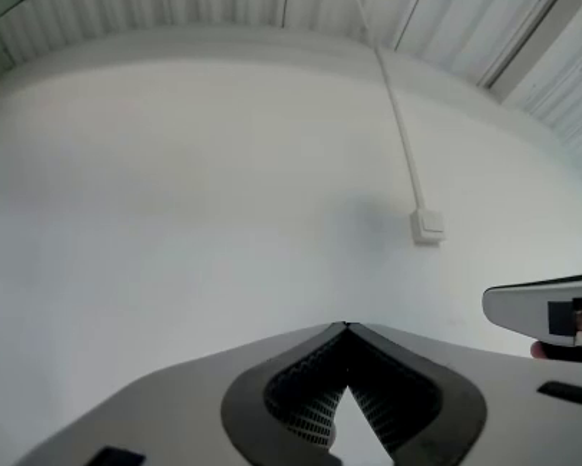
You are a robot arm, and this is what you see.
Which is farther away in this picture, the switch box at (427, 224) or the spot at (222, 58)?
I think the spot at (222, 58).
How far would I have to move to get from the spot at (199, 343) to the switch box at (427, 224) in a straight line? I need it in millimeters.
Best guess: 596 mm.
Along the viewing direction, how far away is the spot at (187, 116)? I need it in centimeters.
Its depth is about 64.3 cm.
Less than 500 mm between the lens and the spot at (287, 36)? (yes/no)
no
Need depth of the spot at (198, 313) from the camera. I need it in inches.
Approximately 17.5 in.
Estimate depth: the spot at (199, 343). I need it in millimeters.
It's roughly 424 mm from the lens.
